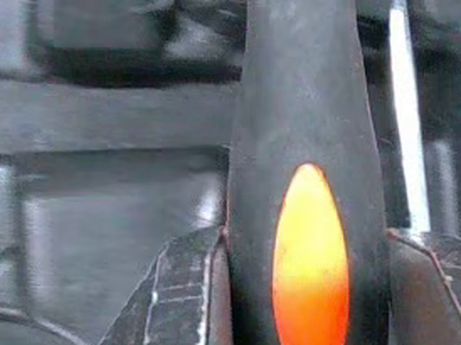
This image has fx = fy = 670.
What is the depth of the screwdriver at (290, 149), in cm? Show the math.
Actual size ≈ 2.0 cm
Endpoints: (231, 153), (375, 145)
Size in the image = √((375 − 231)² + (153 − 145)²) = 144 px
Distance from the camera = focal length × actual size / size in the image = 670 × 2.0 / 144 = 9.3 cm
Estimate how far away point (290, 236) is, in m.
0.086
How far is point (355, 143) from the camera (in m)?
0.088
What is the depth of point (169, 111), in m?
0.116
